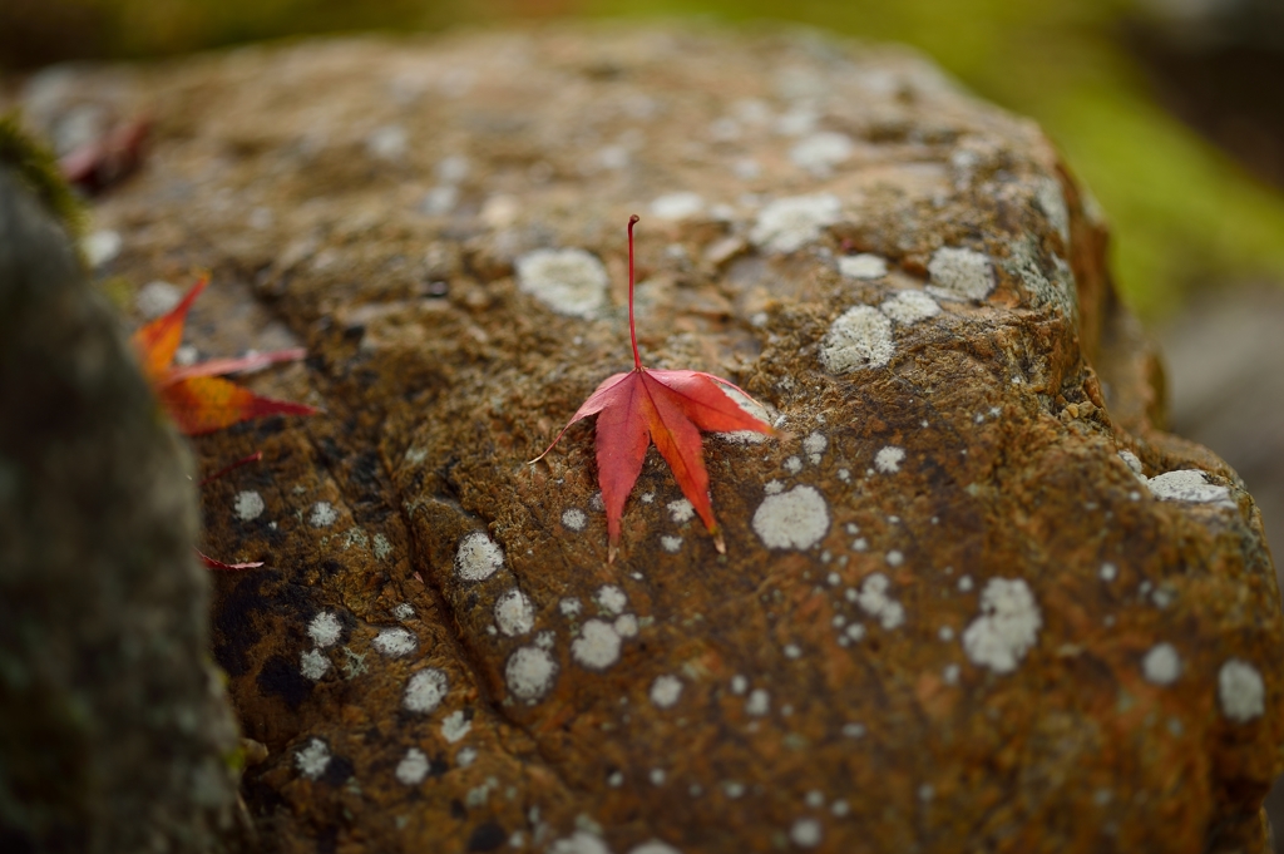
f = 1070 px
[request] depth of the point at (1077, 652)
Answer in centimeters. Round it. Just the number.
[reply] 20
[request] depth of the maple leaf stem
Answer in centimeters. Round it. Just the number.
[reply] 22
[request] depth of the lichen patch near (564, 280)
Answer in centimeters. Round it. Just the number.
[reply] 27
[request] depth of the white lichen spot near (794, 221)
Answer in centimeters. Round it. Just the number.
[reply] 27
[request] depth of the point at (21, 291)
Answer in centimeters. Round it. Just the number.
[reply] 16
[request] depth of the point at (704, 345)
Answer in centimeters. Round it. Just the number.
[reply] 25
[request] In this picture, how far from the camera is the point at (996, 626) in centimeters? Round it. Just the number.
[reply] 20
